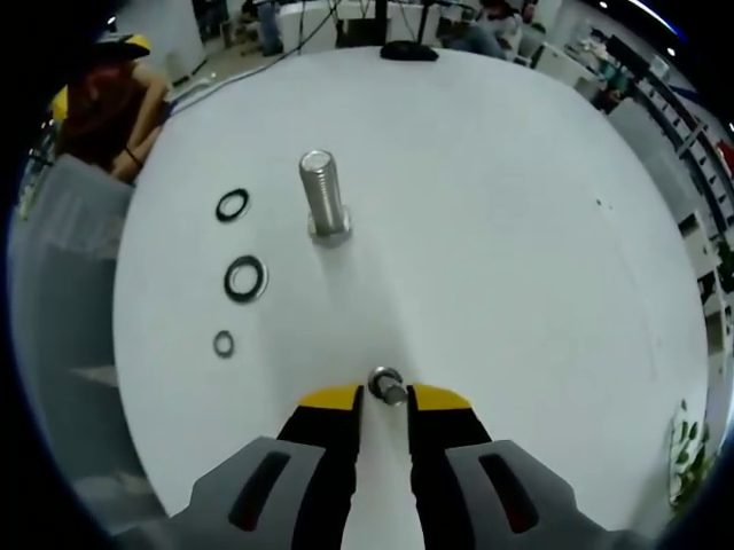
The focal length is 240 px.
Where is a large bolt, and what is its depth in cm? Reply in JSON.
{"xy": [323, 198], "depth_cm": 12.7}
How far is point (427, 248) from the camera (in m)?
0.17
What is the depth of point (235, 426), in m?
0.12
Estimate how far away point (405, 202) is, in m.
0.18
